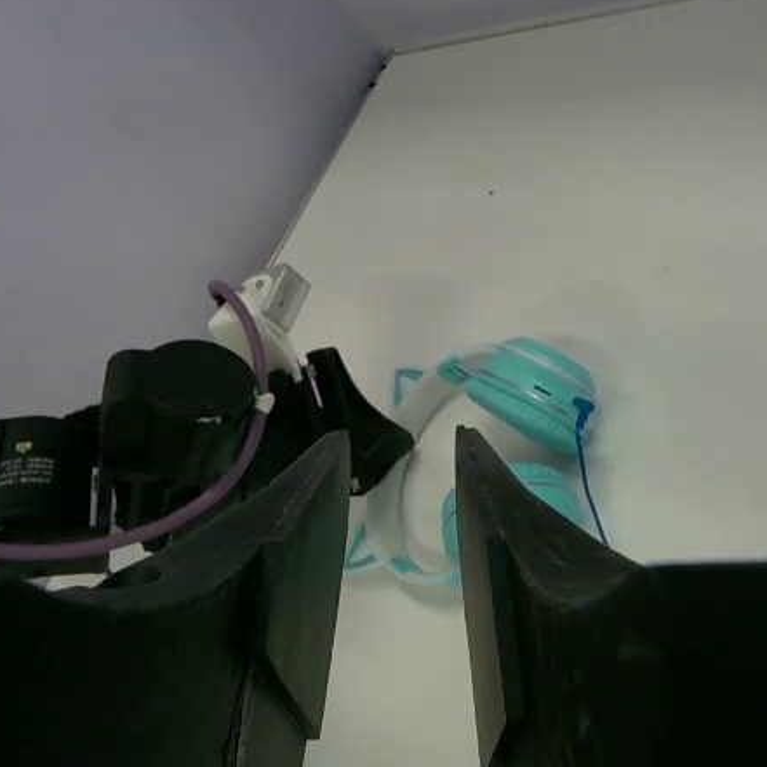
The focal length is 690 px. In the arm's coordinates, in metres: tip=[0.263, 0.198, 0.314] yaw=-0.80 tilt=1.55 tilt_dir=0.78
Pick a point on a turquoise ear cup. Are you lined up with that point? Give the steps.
Turquoise ear cup: pixel (529, 383)
Going straight down, the gripper lands at: (759, 691)
Offset right in the image: about -0.063 m
Offset up in the image: about 0.166 m
Image right, in the arm's axes = (cos(yaw), sin(yaw)) = (cos(-0.80), sin(-0.80)) = (0.697, -0.717)
Image up, in the arm's axes = (-sin(yaw), cos(yaw)) = (0.717, 0.697)
Move = offset right * image right + offset up * image up = -0.063 * (0.697, -0.717) + 0.166 * (0.717, 0.697) = (0.075, 0.161) m
Target = tip + move = (0.263, 0.198) + (0.075, 0.161) = (0.338, 0.359) m
Distance to move = sqrt(0.075^2 + 0.161^2) = 0.178 m
Lined up (within 0.02 m)? 0.178 >= 0.02, so no
